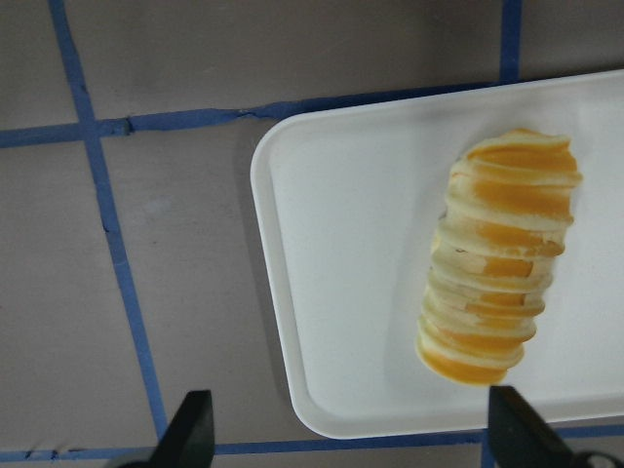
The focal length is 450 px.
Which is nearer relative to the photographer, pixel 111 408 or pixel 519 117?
pixel 519 117

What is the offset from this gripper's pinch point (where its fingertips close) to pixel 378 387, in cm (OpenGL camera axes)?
(3.1, -4.7, -14.9)

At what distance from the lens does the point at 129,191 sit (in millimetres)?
271

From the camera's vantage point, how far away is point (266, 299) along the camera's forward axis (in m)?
0.292

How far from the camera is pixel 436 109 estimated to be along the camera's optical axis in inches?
9.73

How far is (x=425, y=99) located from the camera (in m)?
0.245

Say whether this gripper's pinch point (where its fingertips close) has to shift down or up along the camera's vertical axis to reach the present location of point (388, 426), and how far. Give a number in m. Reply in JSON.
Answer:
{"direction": "down", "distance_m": 0.077}

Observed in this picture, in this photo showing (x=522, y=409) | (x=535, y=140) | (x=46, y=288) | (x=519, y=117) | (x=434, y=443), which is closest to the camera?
(x=522, y=409)

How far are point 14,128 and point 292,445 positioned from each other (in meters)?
0.278

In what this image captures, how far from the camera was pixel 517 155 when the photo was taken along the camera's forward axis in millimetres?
224

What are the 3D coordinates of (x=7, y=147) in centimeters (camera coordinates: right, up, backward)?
(-18.4, 4.9, -26.5)

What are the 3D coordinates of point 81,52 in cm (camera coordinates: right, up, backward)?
(-13.0, 9.8, -24.6)

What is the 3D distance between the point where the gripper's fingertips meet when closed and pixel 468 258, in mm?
113

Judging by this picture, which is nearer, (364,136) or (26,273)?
(364,136)

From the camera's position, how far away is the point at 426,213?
0.268 metres

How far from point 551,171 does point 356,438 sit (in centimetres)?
22.6

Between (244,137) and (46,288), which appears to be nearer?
(244,137)

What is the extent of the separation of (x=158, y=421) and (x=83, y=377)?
0.062 metres

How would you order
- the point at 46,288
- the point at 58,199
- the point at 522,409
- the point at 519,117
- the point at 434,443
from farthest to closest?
the point at 434,443
the point at 46,288
the point at 58,199
the point at 519,117
the point at 522,409

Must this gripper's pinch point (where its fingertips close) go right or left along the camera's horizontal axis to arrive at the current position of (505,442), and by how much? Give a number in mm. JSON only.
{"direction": "right", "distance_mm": 44}

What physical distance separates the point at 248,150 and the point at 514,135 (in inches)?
5.69

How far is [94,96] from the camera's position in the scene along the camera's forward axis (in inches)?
9.99

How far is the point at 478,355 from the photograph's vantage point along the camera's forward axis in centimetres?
25.1

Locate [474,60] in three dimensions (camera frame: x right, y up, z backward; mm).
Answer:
(84, 91, -241)

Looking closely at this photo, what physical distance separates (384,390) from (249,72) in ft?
0.730

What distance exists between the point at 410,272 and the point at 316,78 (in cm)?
12.9

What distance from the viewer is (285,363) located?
0.299 meters
